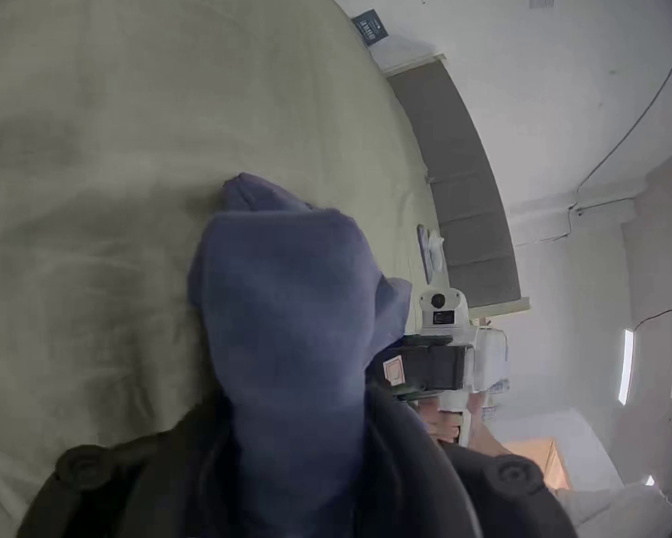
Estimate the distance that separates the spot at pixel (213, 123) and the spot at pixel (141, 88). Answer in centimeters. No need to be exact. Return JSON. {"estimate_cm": 4}
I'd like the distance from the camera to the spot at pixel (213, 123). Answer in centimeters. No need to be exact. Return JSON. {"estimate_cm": 10}
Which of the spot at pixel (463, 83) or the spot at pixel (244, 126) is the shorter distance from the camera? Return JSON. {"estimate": "spot at pixel (244, 126)"}
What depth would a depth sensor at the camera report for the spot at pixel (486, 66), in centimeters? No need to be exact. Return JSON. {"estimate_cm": 103}
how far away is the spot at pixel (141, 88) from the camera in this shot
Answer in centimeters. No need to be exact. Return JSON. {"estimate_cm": 7}
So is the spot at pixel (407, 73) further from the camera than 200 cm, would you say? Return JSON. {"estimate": false}
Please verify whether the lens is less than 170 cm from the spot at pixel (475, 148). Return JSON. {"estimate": true}
